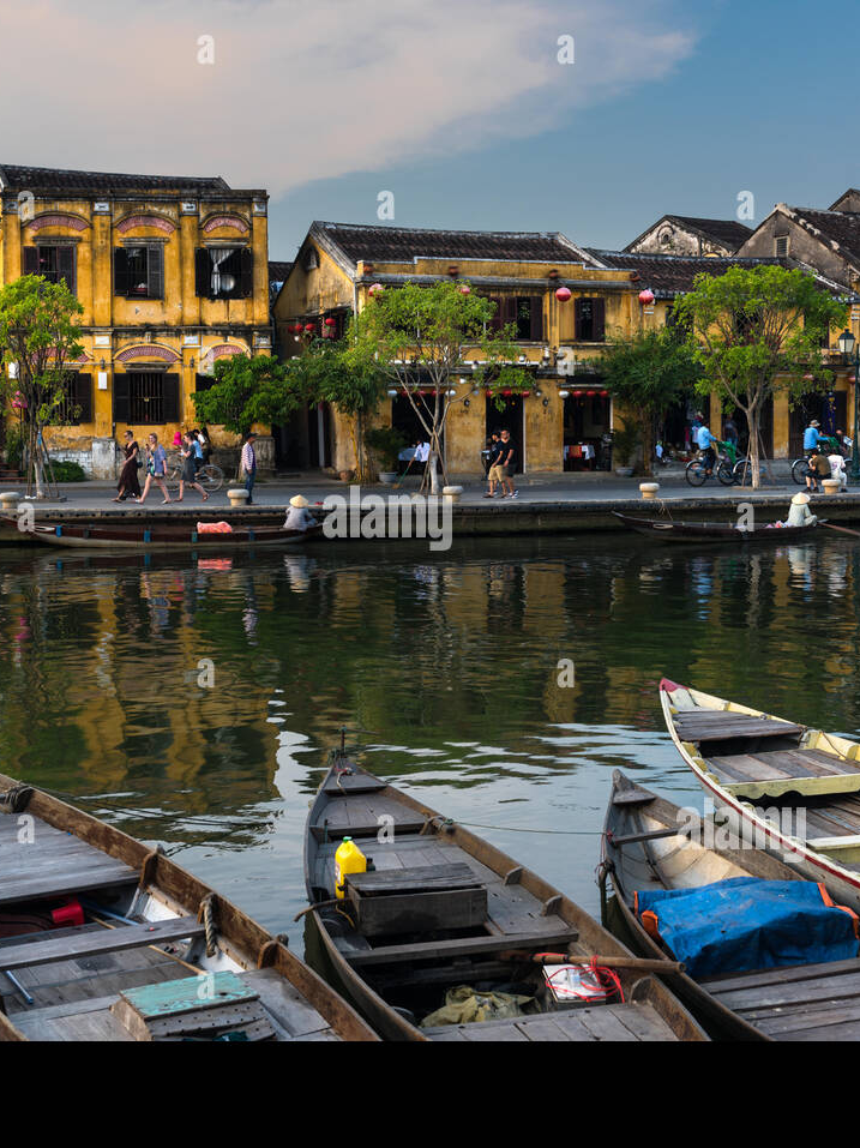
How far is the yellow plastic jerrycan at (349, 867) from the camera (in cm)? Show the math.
Endpoints: (344, 839), (343, 897)
True size ≈ 35.7 cm
Apparent size = √((344 − 343)² + (897 − 839)²) = 58 px
Focal length ≈ 1400 px
Distance = focal length × true size ÷ apparent size = 1400 × 35.7 ÷ 58 = 861.7 cm
